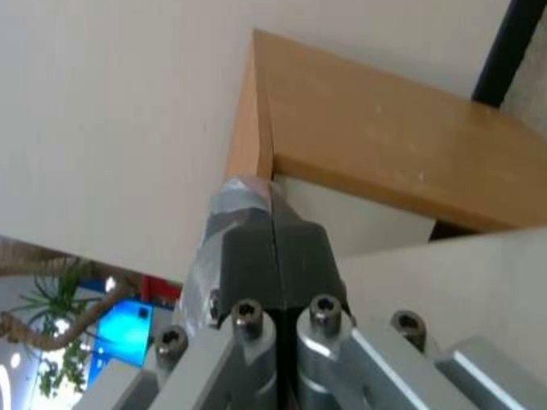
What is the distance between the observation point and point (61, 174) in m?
0.699

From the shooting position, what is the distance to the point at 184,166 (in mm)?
709

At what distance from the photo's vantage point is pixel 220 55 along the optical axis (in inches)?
25.12

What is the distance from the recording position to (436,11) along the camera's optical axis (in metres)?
0.641

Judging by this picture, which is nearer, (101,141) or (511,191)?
(511,191)

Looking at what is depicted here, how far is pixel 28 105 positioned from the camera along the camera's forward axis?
645 millimetres

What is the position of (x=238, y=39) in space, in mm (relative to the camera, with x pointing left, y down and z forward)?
(57, -203, 631)

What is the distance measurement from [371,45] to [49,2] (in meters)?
0.522

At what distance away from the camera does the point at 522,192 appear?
16.87 inches

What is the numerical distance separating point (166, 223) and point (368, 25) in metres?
0.450

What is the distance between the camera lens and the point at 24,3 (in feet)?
1.911

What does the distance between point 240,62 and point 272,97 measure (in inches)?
10.36

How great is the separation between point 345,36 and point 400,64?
103 mm

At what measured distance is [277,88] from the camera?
16.91 inches

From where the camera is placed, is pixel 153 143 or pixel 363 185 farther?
pixel 153 143

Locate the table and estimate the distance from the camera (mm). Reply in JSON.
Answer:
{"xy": [399, 144], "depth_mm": 419}

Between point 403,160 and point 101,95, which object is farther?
point 101,95

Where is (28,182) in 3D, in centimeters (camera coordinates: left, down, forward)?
(45.9, -3.1, 70.0)
